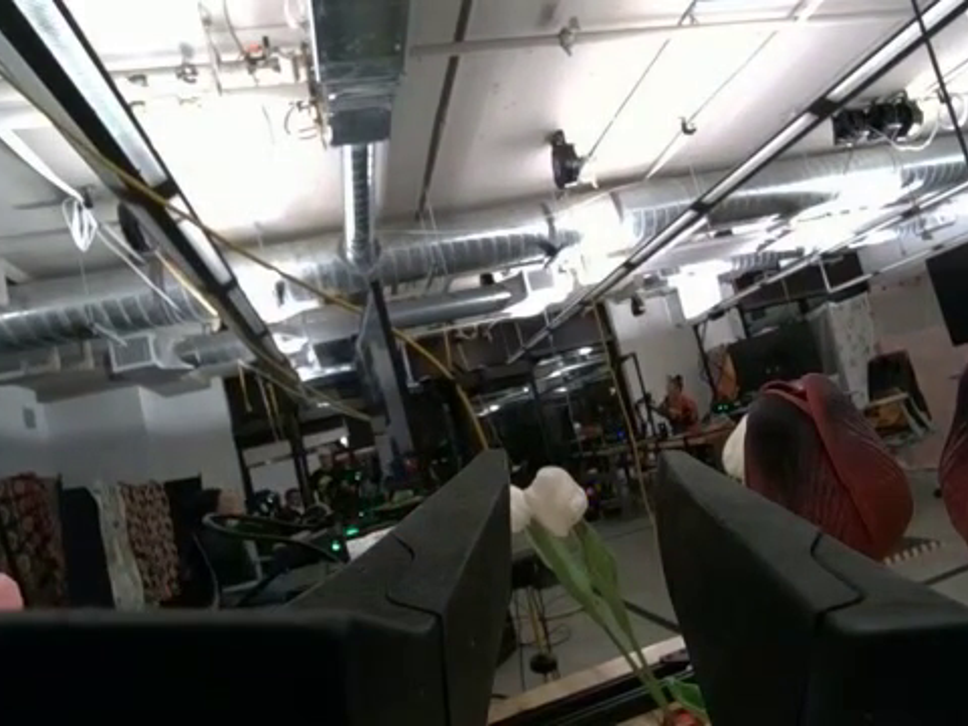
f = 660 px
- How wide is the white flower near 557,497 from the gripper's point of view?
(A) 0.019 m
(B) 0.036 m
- (B)
